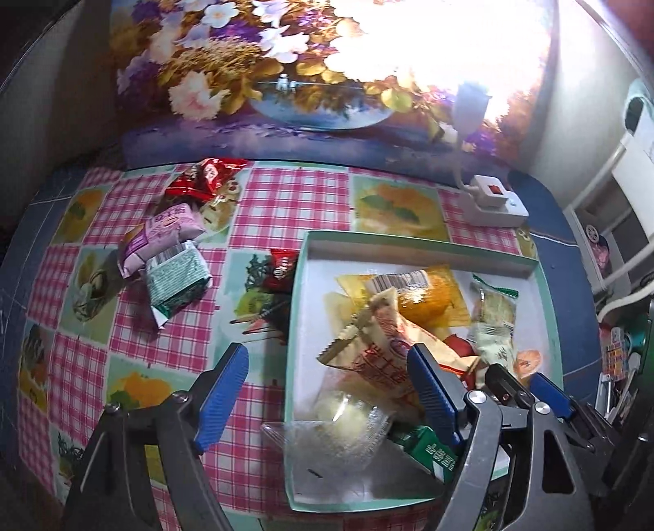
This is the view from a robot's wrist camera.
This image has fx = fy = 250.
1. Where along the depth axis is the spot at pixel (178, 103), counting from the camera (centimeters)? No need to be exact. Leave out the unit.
22
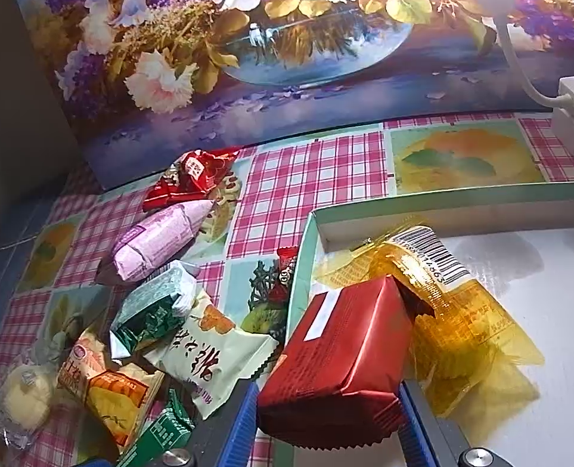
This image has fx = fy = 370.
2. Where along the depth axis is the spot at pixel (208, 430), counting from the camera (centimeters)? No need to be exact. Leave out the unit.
9
